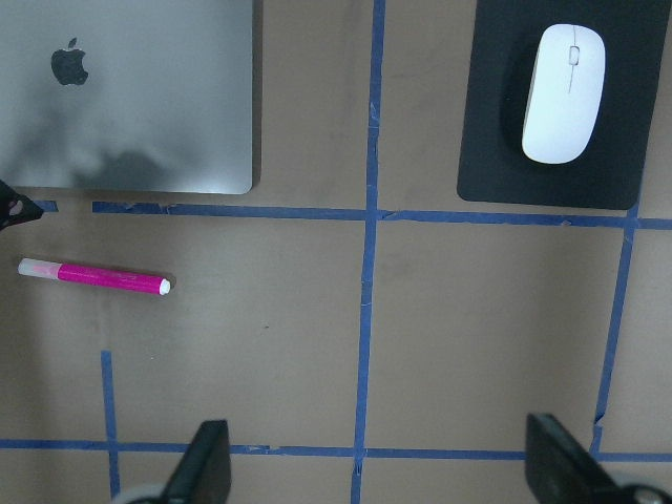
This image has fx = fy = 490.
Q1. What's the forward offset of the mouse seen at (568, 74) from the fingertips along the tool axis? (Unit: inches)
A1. 9.9in

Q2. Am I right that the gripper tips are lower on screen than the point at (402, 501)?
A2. no

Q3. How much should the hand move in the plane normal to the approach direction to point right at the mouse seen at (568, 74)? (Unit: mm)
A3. right by 174mm, up by 181mm

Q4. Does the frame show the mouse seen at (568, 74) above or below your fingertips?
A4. above

